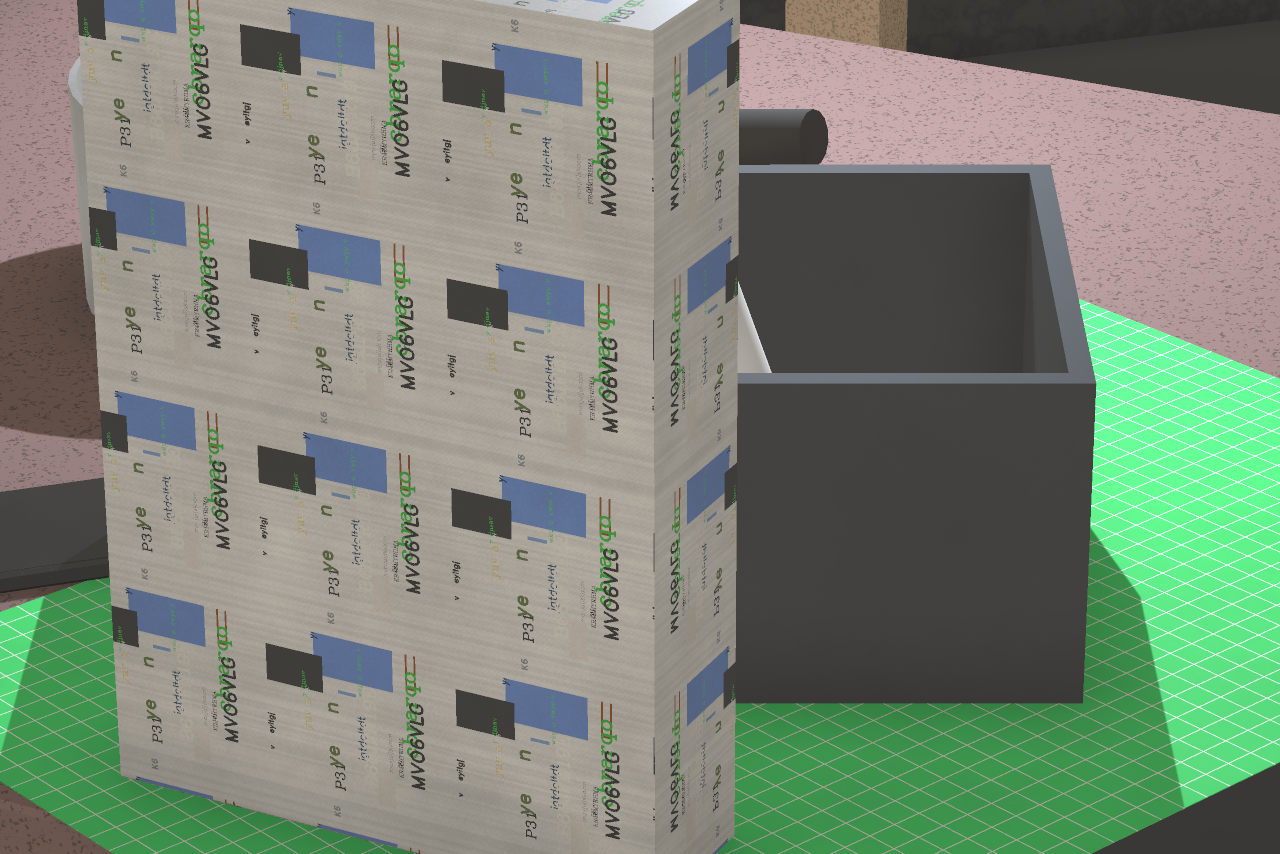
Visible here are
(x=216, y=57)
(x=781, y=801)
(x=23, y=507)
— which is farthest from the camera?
(x=23, y=507)

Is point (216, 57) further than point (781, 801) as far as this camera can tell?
No

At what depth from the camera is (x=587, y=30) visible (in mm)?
1330

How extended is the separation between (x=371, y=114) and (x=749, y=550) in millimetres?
248

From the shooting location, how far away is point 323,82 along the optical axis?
1381 mm

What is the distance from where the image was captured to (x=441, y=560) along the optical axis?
1.428 meters

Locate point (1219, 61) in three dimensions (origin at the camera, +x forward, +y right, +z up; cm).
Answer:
(450.9, 57.0, 35.9)

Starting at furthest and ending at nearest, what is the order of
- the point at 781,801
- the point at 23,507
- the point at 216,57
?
the point at 23,507 → the point at 781,801 → the point at 216,57

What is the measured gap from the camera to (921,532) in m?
1.545

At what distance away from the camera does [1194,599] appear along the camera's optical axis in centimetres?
164.3

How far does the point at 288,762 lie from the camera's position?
1.489m

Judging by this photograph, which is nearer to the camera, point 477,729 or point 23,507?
point 477,729

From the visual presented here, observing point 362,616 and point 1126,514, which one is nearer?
point 362,616

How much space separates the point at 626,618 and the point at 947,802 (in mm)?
162

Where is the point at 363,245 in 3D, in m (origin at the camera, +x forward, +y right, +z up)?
(1.396, -0.084, 0.055)

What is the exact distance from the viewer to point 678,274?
1.367m

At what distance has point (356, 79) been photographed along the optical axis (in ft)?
4.509

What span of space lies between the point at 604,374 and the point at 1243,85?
3148 mm

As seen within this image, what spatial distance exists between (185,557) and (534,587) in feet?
0.424

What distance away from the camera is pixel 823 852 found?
1.479 m

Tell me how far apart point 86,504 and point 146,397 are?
0.812 ft

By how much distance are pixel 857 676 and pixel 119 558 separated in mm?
259

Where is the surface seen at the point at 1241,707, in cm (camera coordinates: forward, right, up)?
(156.8, 20.6, -9.6)
